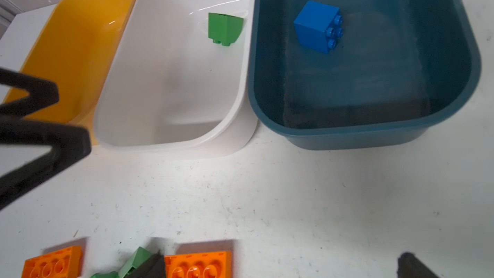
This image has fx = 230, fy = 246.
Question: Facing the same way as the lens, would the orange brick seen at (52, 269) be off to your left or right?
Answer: left

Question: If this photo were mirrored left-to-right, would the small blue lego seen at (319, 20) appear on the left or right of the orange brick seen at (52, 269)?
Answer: left

